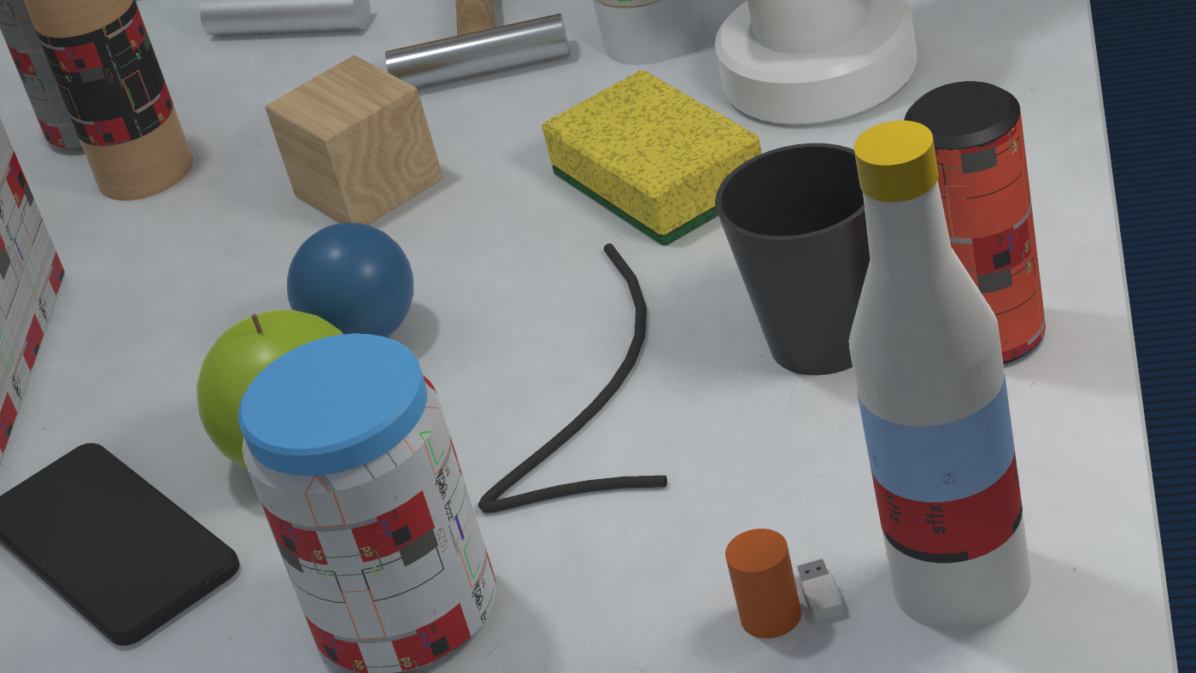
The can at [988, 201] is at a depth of 109.0 cm.
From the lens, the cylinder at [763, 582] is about 101.8 cm away.
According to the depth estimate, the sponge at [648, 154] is 129.8 cm from the camera.
